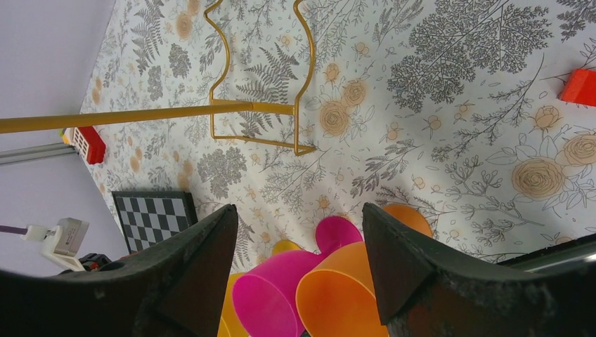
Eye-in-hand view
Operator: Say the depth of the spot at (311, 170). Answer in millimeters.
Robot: about 426mm
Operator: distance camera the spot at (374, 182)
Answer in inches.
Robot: about 15in
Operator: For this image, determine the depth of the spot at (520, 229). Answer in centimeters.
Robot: about 30cm
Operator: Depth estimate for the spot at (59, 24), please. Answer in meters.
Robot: about 0.59m
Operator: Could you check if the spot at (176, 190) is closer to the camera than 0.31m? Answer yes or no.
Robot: no
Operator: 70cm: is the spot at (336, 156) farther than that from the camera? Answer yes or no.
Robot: no
